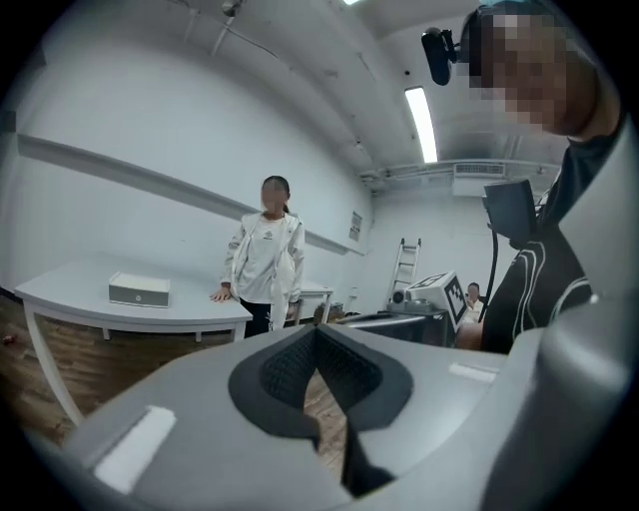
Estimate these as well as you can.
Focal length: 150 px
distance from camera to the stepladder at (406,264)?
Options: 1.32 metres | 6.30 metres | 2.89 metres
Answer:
2.89 metres
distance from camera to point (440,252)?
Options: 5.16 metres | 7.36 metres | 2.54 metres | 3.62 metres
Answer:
2.54 metres
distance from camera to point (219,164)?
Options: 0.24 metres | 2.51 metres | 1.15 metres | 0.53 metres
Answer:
1.15 metres
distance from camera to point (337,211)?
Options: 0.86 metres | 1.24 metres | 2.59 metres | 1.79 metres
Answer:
2.59 metres
